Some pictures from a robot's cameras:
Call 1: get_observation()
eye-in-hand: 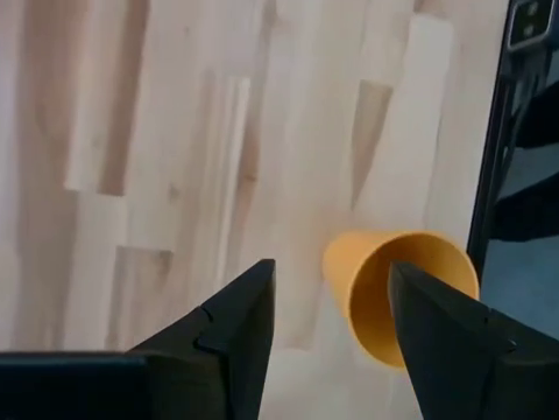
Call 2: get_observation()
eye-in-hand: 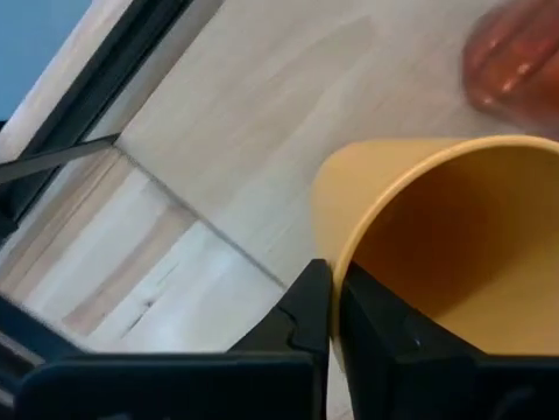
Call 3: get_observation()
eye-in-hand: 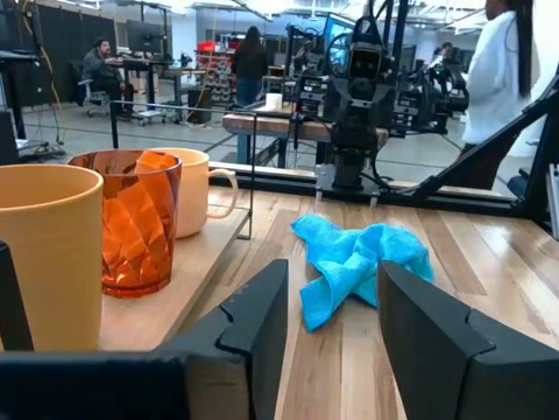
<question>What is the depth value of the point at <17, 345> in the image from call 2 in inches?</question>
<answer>12.6 in</answer>
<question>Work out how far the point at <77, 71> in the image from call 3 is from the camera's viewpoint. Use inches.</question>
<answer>177.3 in</answer>
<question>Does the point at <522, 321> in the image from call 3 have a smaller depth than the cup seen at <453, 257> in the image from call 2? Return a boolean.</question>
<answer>false</answer>
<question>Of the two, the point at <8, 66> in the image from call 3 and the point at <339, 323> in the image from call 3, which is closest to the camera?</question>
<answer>the point at <339, 323> in the image from call 3</answer>
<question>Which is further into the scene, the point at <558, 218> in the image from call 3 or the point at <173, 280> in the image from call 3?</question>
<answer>the point at <558, 218> in the image from call 3</answer>
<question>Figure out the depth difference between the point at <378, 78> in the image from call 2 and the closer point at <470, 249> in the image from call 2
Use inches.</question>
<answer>2.2 in</answer>
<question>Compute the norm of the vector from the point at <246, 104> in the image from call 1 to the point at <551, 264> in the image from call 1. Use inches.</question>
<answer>53.2 in</answer>
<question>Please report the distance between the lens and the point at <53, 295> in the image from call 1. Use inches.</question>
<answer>12.1 in</answer>
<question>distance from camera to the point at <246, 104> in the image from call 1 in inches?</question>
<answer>12.6 in</answer>
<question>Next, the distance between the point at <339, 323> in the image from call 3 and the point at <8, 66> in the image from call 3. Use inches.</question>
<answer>171.7 in</answer>
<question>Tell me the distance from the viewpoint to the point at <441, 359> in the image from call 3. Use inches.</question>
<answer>2.6 in</answer>
